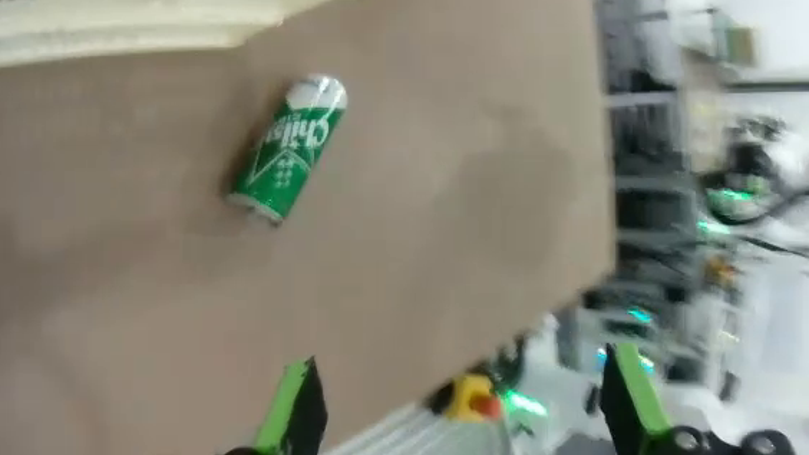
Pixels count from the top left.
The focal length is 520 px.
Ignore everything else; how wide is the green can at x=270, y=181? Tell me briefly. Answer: It's about 1.9 inches across.
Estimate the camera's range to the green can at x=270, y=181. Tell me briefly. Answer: 15.6 inches.
